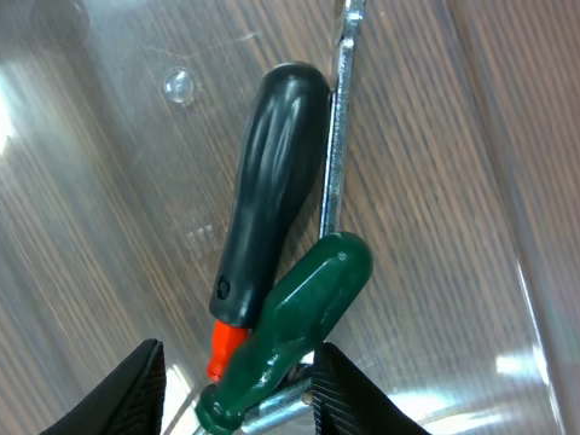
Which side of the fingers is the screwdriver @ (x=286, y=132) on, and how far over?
right 0.013 metres
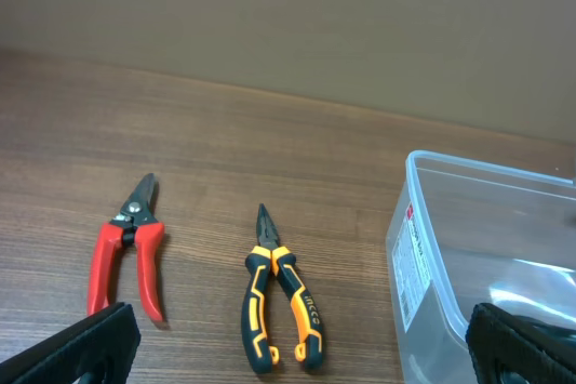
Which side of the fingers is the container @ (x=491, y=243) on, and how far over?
right 0.188 metres
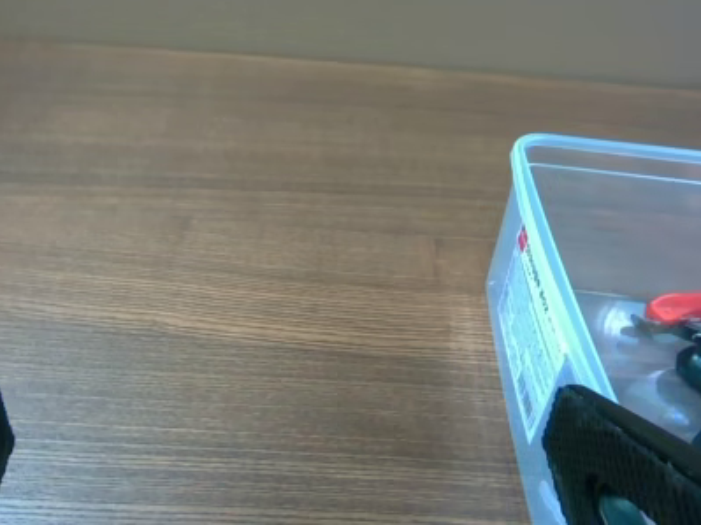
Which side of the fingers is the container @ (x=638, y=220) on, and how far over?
right 0.192 metres
